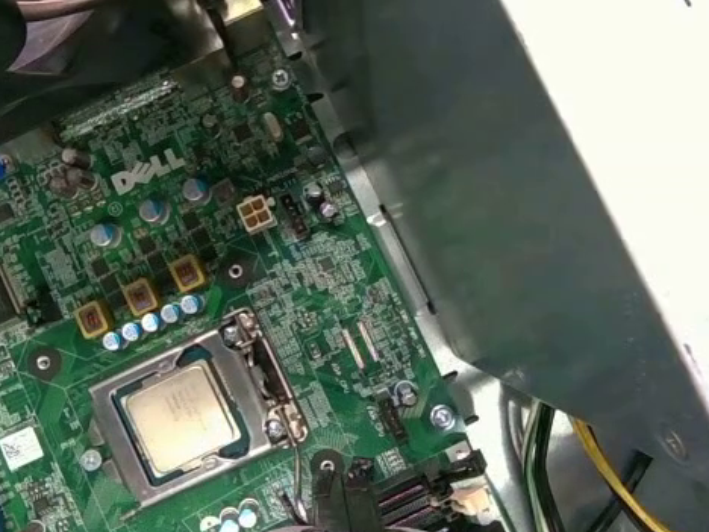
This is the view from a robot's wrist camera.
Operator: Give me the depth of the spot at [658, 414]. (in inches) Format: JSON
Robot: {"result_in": 3.4}
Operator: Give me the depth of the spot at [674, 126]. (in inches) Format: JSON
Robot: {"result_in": 3.0}
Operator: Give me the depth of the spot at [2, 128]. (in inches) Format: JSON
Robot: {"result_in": 6.2}
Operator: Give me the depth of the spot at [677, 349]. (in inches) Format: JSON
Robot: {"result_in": 2.9}
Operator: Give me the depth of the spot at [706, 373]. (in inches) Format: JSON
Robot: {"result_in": 2.9}
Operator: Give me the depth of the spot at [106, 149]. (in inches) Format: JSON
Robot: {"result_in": 8.2}
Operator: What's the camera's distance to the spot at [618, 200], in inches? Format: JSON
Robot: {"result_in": 2.9}
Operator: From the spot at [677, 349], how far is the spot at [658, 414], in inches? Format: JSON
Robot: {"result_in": 0.7}
